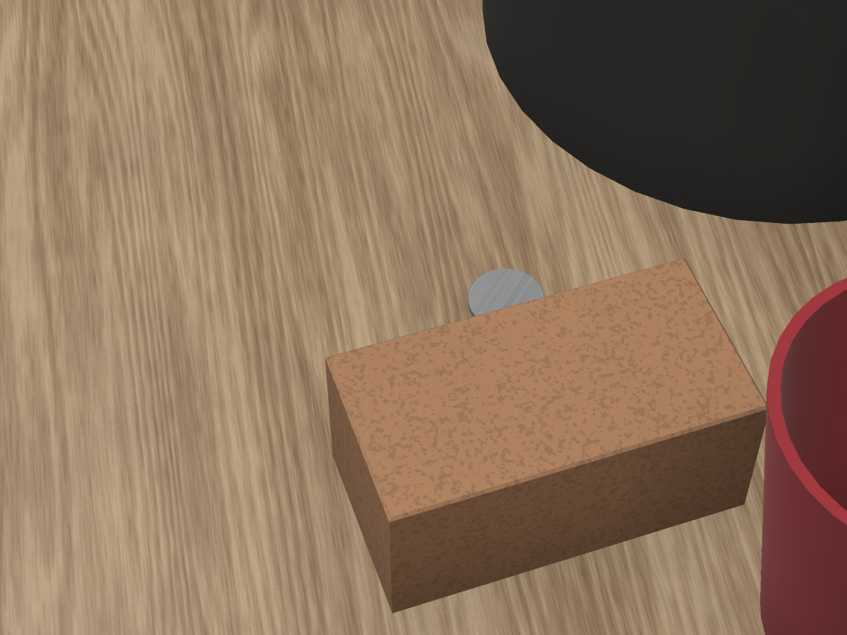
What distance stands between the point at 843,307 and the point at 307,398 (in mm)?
168

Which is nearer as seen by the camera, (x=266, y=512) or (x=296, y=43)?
(x=266, y=512)

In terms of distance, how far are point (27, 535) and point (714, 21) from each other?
0.240m

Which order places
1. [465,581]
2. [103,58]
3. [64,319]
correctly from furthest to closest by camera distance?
[103,58]
[64,319]
[465,581]

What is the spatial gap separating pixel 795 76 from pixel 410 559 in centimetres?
17.9

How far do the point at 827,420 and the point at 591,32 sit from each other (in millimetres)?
146

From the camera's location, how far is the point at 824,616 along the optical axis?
16.87 inches

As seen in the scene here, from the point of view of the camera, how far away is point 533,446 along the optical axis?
0.458 meters

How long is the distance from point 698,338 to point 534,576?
79 mm

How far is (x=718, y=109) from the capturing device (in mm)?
532

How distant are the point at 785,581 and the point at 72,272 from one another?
0.243 m

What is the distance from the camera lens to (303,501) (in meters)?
0.506

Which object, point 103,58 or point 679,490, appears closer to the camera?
point 679,490

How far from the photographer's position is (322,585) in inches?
19.25

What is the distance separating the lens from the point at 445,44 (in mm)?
618

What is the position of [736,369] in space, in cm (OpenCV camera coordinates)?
(8.2, 1.4, 47.3)

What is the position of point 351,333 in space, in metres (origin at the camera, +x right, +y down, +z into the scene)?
(-0.022, 0.005, 0.542)

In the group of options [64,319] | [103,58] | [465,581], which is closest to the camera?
[465,581]

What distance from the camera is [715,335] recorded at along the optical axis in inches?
18.89

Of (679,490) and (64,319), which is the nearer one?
(679,490)

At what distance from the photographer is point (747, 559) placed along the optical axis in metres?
0.494

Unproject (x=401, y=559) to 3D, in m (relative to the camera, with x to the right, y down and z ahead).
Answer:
(-0.006, 0.062, 0.462)

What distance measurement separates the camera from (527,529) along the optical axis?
1.550 ft
